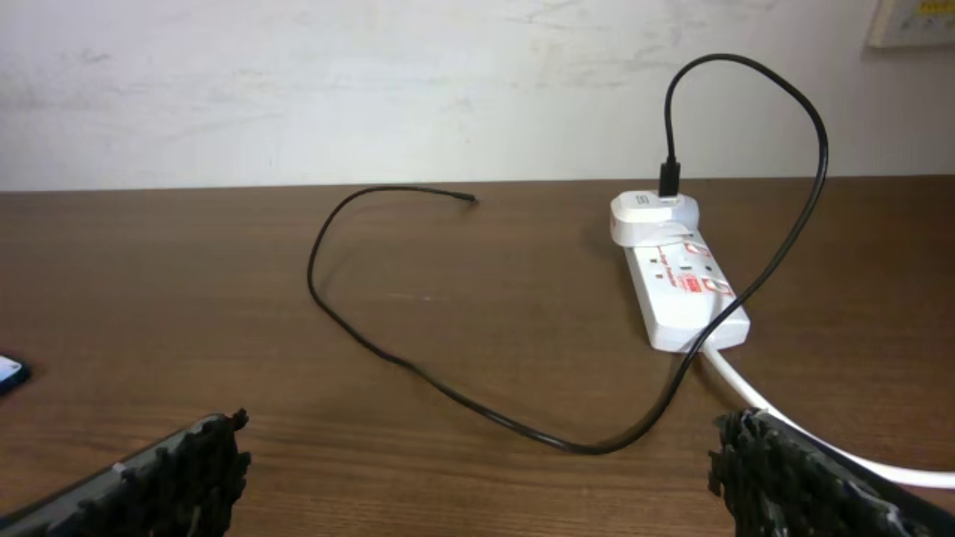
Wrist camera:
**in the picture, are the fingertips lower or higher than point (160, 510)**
higher

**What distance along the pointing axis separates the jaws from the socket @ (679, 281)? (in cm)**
25.5

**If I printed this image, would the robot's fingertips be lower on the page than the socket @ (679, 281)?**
yes

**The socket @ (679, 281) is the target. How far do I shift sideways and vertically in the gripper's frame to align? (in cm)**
15.3 right and 8.8 down

